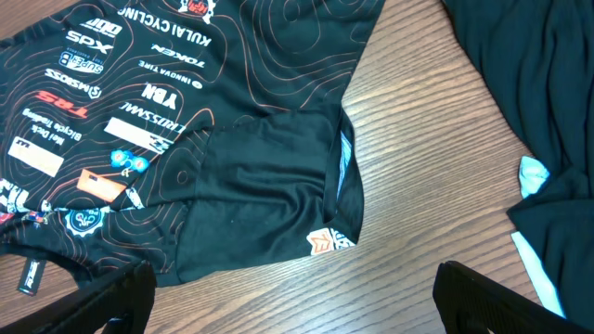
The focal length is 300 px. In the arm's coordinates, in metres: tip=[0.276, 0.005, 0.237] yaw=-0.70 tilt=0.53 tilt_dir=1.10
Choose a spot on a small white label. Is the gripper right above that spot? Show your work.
Small white label: pixel (135, 134)
Where the gripper would land: (323, 217)
Gap right in the picture ~ -0.244 m
Gap up in the picture ~ 0.099 m
Picture right, in the arm's axes = (cos(yaw), sin(yaw)) = (cos(-0.70), sin(-0.70)) = (0.765, -0.644)
Picture up, in the arm's axes = (-sin(yaw), cos(yaw)) = (0.644, 0.765)
Move = gap right * picture right + gap up * picture up = -0.244 * (0.765, -0.644) + 0.099 * (0.644, 0.765) = (-0.123, 0.233) m
New position = tip + move = (0.276, 0.005) + (-0.123, 0.233) = (0.153, 0.238) m
Length of the move = sqrt((-0.123)**2 + 0.233**2) = 0.263 m
Lined up (within 0.02 m)? 0.263 >= 0.02, so no
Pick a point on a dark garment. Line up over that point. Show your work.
Dark garment: pixel (524, 37)
Where the gripper would land: (323, 217)
Gap right in the picture ~ 0.198 m
Gap up in the picture ~ 0.181 m
Picture right, in the arm's axes = (cos(yaw), sin(yaw)) = (cos(-0.70), sin(-0.70)) = (0.765, -0.644)
Picture up, in the arm's axes = (-sin(yaw), cos(yaw)) = (0.644, 0.765)
Move = gap right * picture right + gap up * picture up = 0.198 * (0.765, -0.644) + 0.181 * (0.644, 0.765) = (0.268, 0.011) m
New position = tip + move = (0.276, 0.005) + (0.268, 0.011) = (0.544, 0.016) m
Length of the move = sqrt(0.268**2 + 0.011**2) = 0.268 m
Lined up already (within 0.02 m)? 0.268 >= 0.02, so no
